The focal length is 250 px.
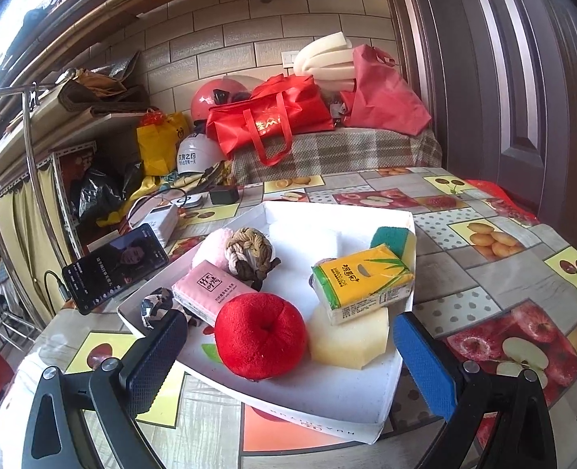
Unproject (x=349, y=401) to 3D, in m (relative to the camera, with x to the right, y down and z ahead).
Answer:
(0.043, 0.118, 0.144)

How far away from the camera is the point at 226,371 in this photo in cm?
17.8

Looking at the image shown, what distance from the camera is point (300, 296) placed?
0.252 metres

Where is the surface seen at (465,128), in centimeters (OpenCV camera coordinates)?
(65.1, -40.1, 68.6)

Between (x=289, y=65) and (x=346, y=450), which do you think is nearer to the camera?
(x=346, y=450)

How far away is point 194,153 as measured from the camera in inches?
34.15

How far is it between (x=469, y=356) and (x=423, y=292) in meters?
0.095

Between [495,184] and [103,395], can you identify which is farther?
[495,184]

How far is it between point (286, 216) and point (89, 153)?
3.624ft

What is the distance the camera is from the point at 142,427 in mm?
124

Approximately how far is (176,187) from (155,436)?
88.3 cm

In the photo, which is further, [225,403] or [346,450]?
[225,403]

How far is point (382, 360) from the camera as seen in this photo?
0.170 m

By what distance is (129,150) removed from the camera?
3.258 feet

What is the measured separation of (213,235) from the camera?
11.18 inches

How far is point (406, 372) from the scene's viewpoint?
15.7 cm

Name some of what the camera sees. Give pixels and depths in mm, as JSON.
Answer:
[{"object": "yellow tissue pack", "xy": [364, 281], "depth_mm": 177}, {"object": "green-yellow sponge", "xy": [394, 238], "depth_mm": 231}, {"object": "pale yellow sponge", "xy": [350, 343], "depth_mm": 171}, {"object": "white charger box", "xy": [158, 224], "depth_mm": 415}, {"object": "white tray", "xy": [334, 402], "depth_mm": 145}, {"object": "phone", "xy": [116, 267], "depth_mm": 284}]

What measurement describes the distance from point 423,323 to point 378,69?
0.804 m
